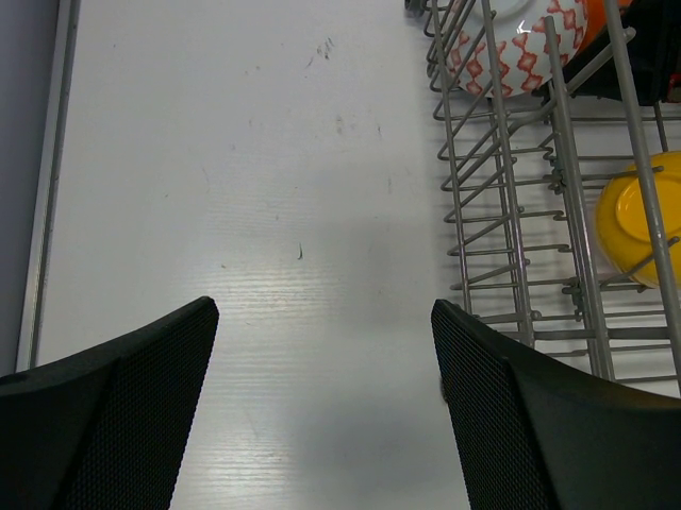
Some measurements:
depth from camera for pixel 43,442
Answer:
~64 millimetres.
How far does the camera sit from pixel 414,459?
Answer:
~351 millimetres.
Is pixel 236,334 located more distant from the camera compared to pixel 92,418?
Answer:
Yes.
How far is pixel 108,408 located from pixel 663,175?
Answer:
~366 millimetres.
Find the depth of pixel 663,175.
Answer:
~298 millimetres.
